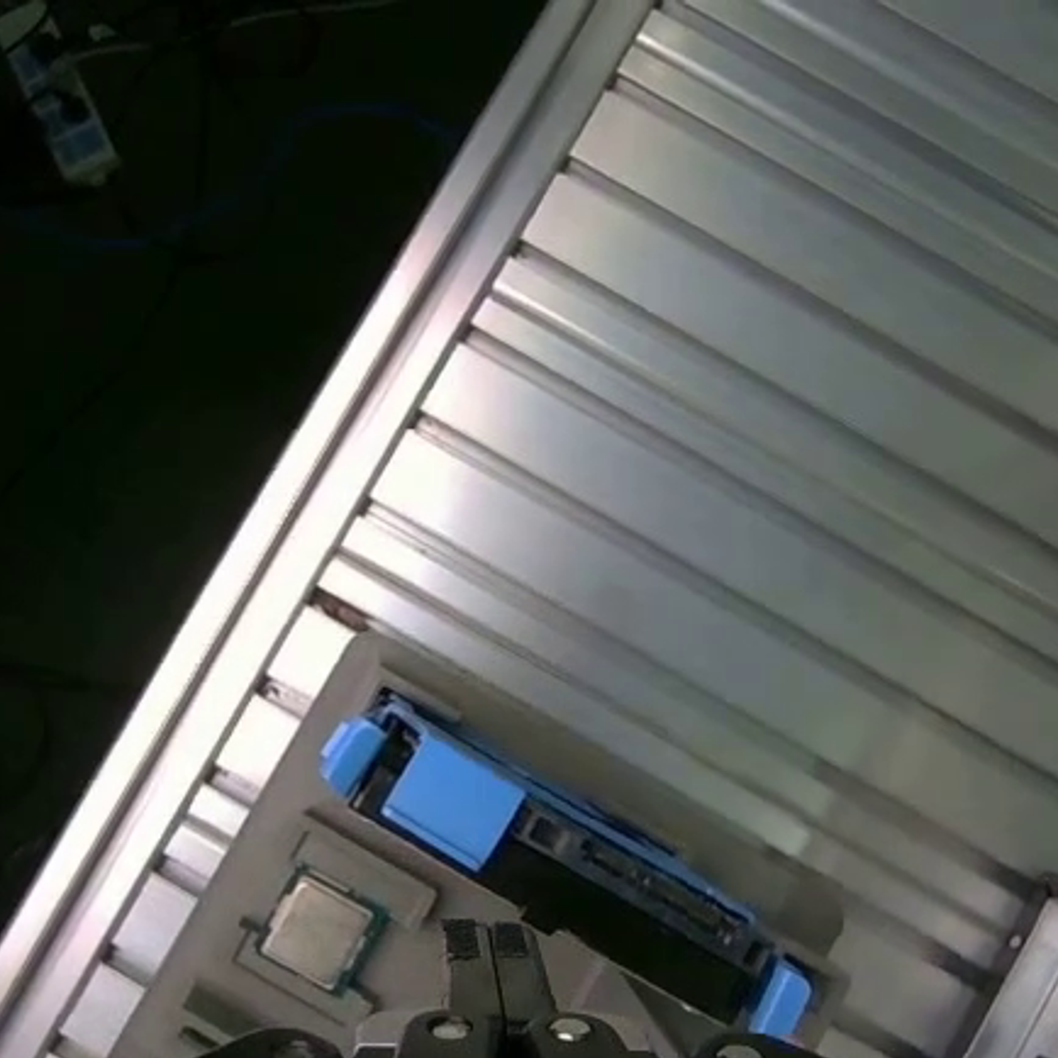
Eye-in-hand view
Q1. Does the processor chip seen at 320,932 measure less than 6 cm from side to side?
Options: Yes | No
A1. Yes

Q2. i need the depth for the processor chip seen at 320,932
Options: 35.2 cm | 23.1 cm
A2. 35.2 cm

